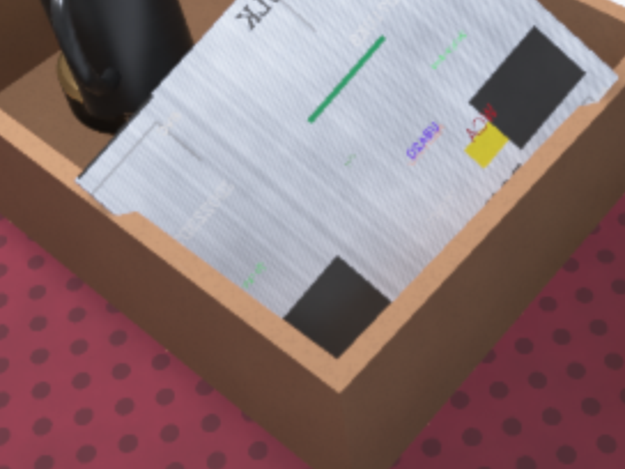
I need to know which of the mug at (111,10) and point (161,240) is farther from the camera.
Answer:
The mug at (111,10)
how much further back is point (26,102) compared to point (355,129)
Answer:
209 millimetres
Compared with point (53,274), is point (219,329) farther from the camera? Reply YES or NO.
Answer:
NO
